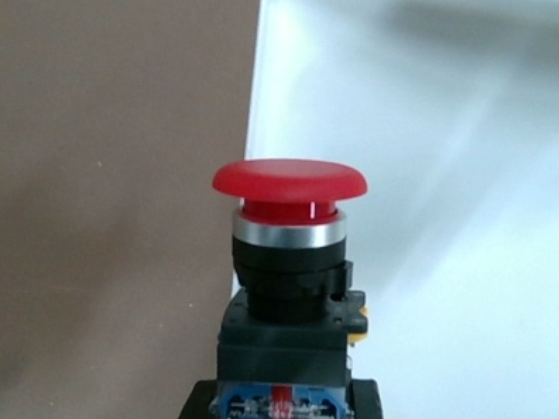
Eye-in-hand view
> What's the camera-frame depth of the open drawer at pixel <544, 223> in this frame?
~12.0 inches
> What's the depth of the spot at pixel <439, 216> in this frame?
~12.0 inches
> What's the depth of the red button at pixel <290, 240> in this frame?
~5.2 inches
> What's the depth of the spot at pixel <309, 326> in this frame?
~5.4 inches
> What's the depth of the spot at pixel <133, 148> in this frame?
~13.5 inches
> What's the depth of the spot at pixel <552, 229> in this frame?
~12.0 inches
